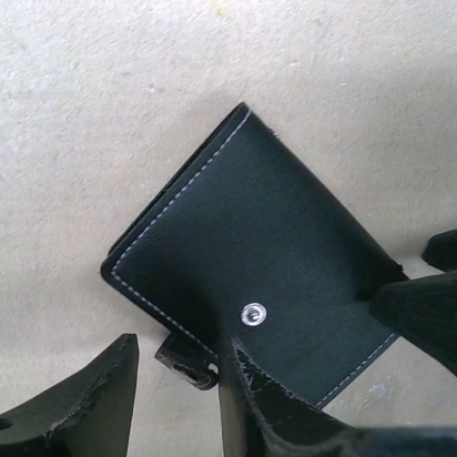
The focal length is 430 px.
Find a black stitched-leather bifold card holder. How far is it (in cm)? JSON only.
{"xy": [245, 252], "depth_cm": 15.0}
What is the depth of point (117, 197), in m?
0.159
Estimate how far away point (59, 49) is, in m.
0.142
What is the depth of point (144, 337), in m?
0.178
